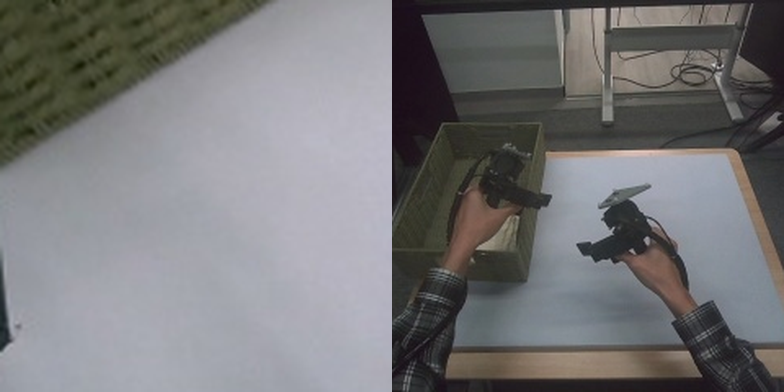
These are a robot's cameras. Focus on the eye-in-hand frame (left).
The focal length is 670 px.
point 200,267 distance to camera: 22.2 centimetres
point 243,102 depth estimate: 25.2 centimetres
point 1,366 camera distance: 21.7 centimetres
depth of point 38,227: 23.9 centimetres
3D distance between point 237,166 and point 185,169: 1.9 centimetres
